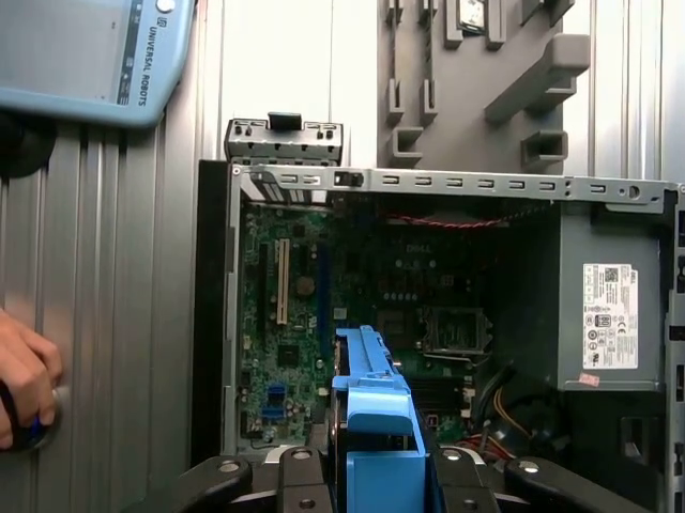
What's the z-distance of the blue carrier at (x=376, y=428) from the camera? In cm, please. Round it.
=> Approximately 12 centimetres.
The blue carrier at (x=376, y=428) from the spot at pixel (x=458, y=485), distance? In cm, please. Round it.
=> Approximately 3 centimetres.
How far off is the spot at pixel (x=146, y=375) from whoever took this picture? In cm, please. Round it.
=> Approximately 44 centimetres.
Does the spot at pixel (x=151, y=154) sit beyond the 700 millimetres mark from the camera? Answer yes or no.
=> No.
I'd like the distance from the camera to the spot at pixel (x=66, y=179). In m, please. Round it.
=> Approximately 0.44 metres.
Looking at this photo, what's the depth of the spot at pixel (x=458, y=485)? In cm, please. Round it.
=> Approximately 10 centimetres.
